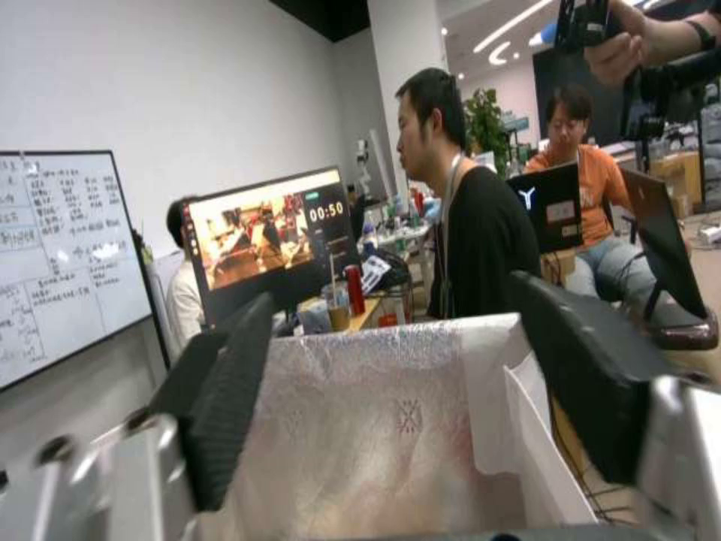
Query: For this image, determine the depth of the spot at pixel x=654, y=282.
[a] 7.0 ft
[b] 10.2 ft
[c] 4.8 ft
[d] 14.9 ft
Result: [c] 4.8 ft
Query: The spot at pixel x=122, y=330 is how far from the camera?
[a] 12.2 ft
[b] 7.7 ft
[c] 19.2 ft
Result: [b] 7.7 ft
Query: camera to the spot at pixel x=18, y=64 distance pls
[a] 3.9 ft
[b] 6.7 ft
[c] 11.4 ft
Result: [b] 6.7 ft
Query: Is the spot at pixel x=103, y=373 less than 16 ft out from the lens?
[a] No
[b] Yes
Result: [b] Yes
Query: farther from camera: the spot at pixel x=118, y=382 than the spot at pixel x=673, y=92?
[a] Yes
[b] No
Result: [a] Yes
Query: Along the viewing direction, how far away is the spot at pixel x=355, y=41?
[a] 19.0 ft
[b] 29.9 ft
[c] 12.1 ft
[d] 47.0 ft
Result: [a] 19.0 ft
